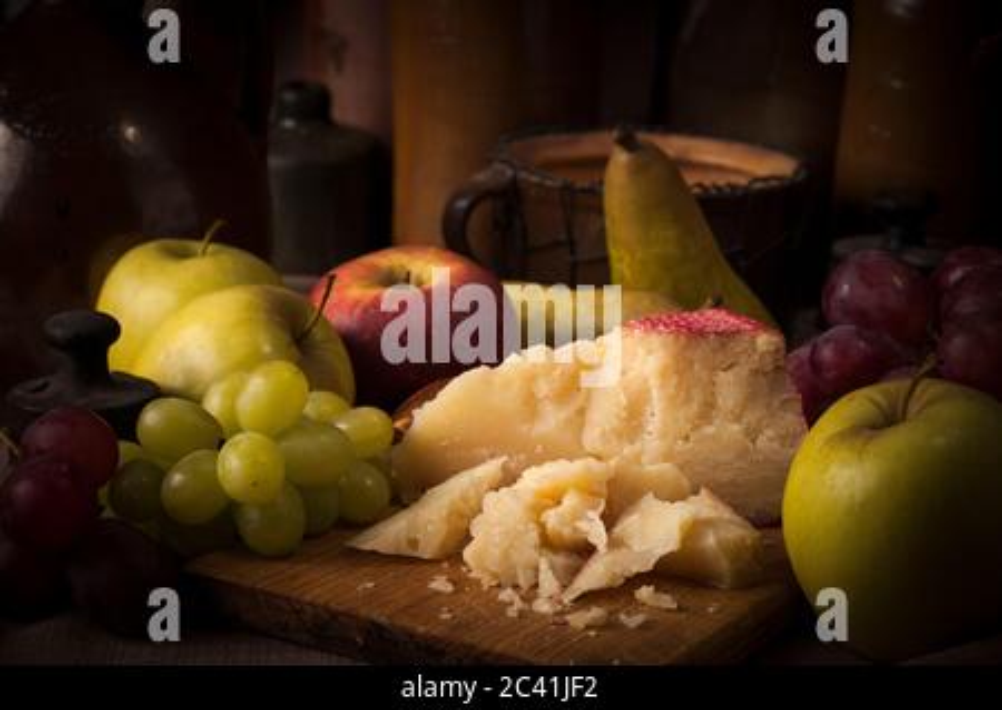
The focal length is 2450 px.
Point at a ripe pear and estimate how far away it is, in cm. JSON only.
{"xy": [664, 234], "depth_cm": 95.5}
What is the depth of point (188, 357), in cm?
84.8
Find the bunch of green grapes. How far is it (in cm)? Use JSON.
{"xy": [254, 464], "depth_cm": 76.5}
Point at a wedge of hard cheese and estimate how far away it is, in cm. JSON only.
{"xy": [626, 417], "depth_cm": 82.1}
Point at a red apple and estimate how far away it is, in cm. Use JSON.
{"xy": [413, 319], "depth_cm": 92.9}
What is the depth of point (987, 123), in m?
1.097
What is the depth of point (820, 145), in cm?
116.4
